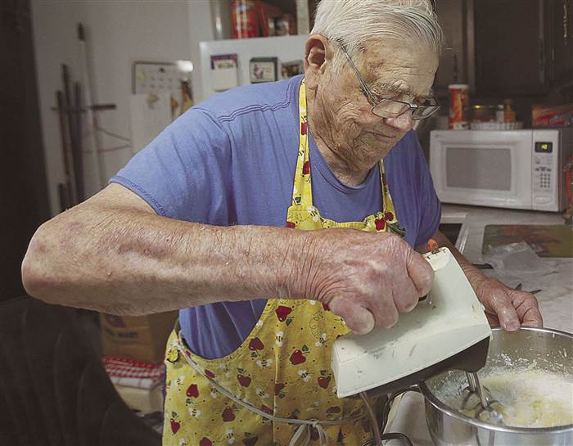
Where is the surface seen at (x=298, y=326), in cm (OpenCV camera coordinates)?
(2, 19, 103)

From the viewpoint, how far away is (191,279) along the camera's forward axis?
27.4 inches

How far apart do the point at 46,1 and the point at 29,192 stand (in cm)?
123

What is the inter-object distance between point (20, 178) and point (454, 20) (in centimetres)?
237

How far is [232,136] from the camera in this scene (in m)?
0.95

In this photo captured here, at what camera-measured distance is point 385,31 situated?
86cm

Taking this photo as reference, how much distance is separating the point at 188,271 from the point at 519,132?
1.99 m

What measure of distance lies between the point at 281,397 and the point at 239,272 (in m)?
0.48

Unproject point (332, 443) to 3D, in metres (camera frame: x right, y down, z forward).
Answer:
(0.10, 0.45, 1.17)

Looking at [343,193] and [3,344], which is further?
[3,344]

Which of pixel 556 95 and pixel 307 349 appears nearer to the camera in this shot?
pixel 307 349

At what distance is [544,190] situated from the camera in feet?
7.57

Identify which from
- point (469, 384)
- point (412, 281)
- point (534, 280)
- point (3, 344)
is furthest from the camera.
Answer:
point (534, 280)

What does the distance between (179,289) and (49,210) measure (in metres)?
3.01

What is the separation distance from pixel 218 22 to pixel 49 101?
5.03 ft

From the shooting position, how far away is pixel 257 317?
1.02 metres

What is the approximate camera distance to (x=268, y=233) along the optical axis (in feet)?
2.32

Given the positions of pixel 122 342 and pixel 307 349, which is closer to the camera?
pixel 307 349

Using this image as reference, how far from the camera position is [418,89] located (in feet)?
3.00

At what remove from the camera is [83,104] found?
11.6 feet

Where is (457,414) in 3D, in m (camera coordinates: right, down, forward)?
(0.21, 0.23, 0.68)

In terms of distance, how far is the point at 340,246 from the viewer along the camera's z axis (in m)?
0.69

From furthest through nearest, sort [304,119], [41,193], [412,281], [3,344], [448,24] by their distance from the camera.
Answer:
[41,193] > [448,24] > [3,344] > [304,119] > [412,281]
